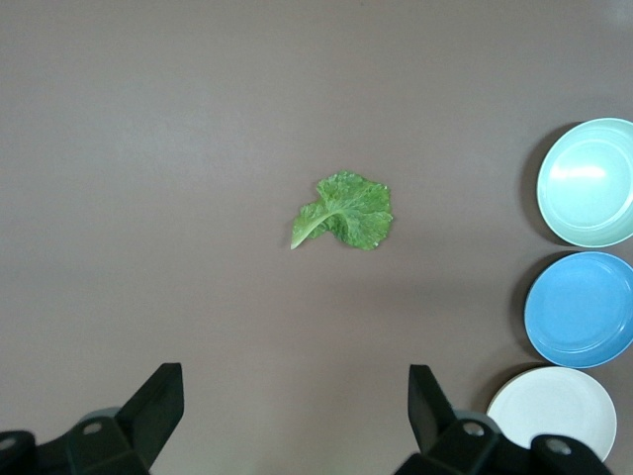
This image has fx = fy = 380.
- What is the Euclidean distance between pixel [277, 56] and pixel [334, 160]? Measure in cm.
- 17.8 cm.
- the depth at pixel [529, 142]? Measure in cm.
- 60.2 cm.
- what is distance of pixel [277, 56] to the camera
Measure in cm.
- 57.7 cm.
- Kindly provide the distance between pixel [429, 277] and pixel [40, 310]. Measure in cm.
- 65.2 cm.
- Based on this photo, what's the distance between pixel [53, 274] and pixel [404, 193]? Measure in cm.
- 58.7 cm.
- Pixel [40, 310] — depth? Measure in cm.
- 63.4 cm.
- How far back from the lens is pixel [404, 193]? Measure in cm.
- 61.3 cm.
